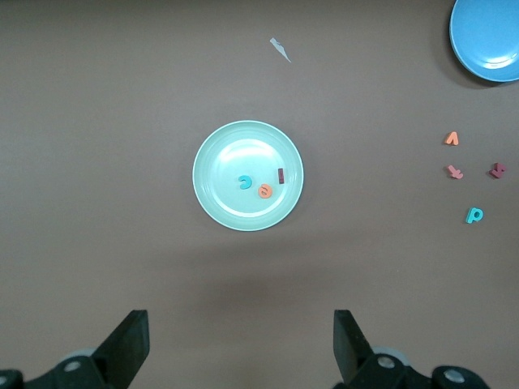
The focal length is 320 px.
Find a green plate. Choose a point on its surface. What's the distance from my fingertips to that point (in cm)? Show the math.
Where the fingertips would meet: at (242, 316), depth ≈ 16.4 cm
Green plate: at (236, 155), depth ≈ 57.4 cm
Ahead = object depth - fingertip depth = 57.4 - 16.4 = 41.0 cm
Right of the fingertips ≈ -3.6 cm
Down from the fingertips ≈ -14.0 cm
Distance = √(ahead² + right² + down²) = √(41.0² + (-3.6)² + (-14.0)²) = 43.5 cm
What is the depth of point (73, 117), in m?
0.57
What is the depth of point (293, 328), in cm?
60.6
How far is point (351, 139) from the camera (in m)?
0.58
